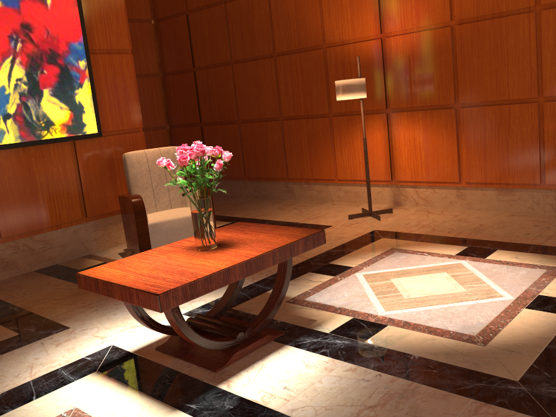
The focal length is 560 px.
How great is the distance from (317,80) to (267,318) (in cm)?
411

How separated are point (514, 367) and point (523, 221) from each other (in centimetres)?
278

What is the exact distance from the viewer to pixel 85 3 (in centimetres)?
531

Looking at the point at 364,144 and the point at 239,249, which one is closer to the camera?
the point at 239,249

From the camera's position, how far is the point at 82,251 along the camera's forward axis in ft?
18.0

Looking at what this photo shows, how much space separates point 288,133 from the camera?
7075 millimetres

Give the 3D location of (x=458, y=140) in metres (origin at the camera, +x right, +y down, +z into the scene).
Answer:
(1.83, -0.69, 5.57)

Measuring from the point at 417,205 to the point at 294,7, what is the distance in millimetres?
2779

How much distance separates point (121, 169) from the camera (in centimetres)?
571

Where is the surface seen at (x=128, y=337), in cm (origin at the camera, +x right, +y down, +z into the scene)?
(-89, 77, 337)

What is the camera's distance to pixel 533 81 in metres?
4.94

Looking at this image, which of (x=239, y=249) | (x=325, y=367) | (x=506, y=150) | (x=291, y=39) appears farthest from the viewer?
(x=291, y=39)

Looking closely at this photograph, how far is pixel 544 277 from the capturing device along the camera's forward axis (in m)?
3.57

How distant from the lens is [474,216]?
17.7ft

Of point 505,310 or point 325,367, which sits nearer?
point 325,367

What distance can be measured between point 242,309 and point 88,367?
1.00 metres

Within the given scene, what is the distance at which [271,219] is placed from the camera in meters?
6.26

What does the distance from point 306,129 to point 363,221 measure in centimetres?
170

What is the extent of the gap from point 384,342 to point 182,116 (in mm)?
6258

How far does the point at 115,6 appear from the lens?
554 centimetres

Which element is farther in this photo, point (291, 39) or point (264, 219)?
point (291, 39)

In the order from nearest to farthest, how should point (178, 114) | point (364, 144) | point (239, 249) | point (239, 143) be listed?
point (239, 249) < point (364, 144) < point (239, 143) < point (178, 114)

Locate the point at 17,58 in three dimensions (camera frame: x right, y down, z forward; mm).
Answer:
(-2253, -1302, 4832)
